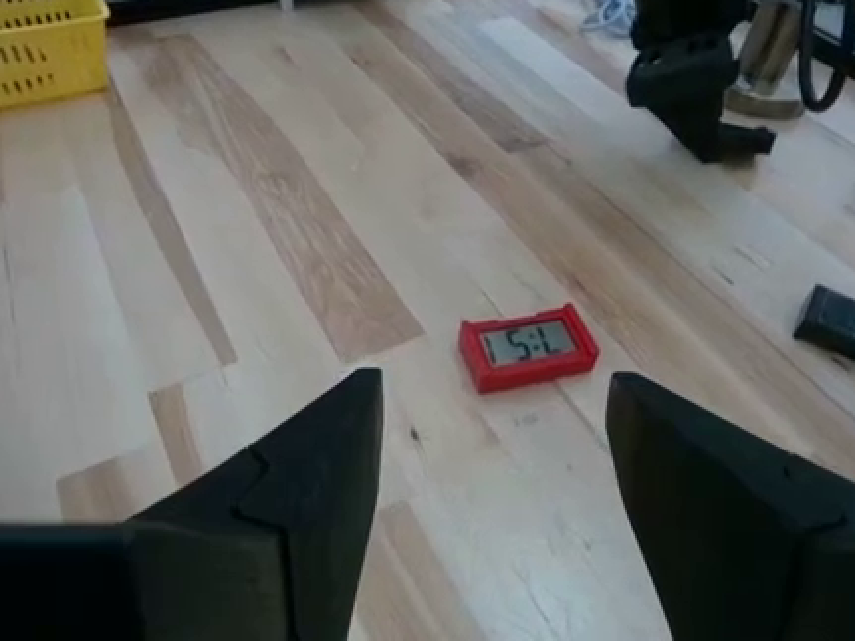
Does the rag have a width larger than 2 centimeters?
I can't find the rag in this picture.

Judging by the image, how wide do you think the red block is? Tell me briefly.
About 3.5 centimeters across.

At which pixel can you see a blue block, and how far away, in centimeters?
I don't see any blue block in this image.

